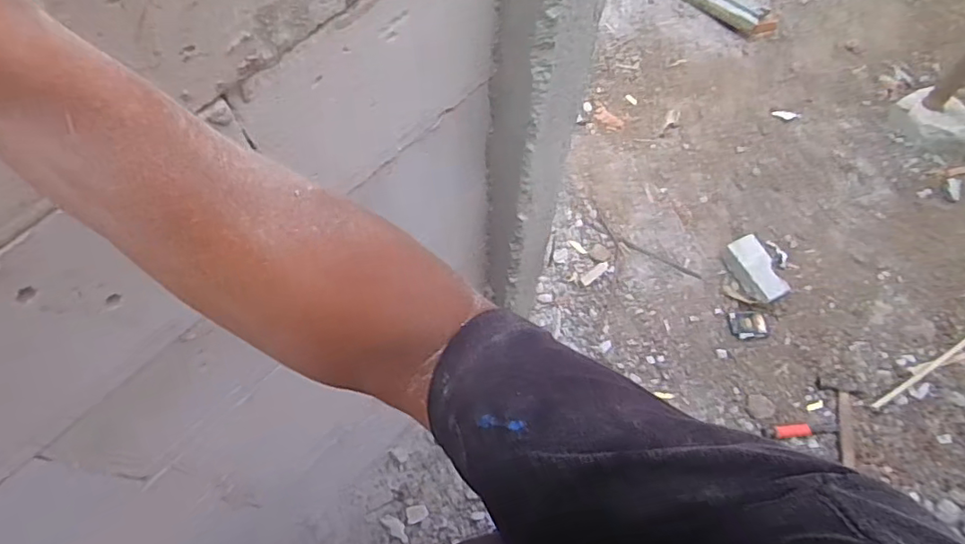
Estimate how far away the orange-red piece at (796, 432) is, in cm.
148.2
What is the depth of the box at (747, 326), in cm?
161.0
